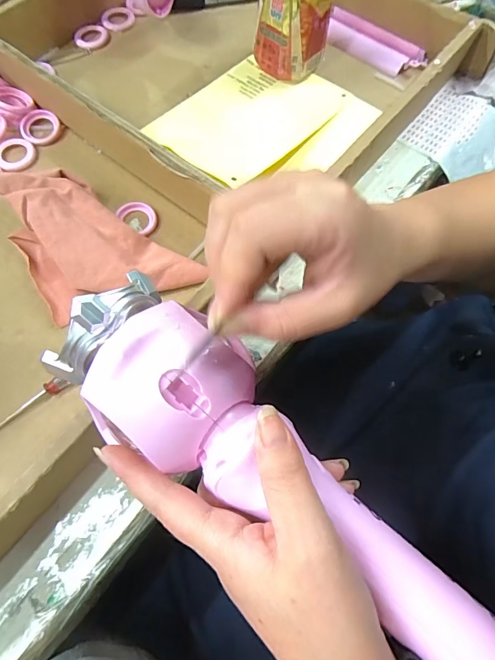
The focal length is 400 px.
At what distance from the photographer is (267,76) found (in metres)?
0.435

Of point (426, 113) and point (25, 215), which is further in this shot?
point (426, 113)

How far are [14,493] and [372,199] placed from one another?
375mm

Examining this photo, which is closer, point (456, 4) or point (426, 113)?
point (426, 113)

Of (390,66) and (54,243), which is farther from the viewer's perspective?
(390,66)

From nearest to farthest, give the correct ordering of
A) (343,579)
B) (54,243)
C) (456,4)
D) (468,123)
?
(343,579)
(54,243)
(468,123)
(456,4)

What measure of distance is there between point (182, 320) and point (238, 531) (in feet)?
0.323

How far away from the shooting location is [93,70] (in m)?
0.431

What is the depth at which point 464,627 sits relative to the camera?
0.571 feet

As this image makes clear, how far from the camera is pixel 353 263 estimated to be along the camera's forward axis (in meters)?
0.172

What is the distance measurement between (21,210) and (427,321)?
0.388 meters

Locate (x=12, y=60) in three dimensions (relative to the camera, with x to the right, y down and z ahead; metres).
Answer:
(-0.218, -0.250, 0.373)

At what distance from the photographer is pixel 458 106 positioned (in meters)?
0.441

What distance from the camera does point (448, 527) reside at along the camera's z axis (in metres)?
0.297

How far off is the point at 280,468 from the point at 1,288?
0.288m

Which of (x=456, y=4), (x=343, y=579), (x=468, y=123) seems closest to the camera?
(x=343, y=579)

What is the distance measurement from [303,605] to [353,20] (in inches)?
22.40

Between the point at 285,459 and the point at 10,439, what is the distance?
22.1 centimetres

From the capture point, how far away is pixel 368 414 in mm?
394

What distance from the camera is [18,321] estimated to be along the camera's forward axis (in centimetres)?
32.4

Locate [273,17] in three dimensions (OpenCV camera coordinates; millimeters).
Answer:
(25, -300, 386)

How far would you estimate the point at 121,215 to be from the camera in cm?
36.6

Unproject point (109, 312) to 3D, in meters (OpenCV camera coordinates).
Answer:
(-0.071, -0.009, 0.207)
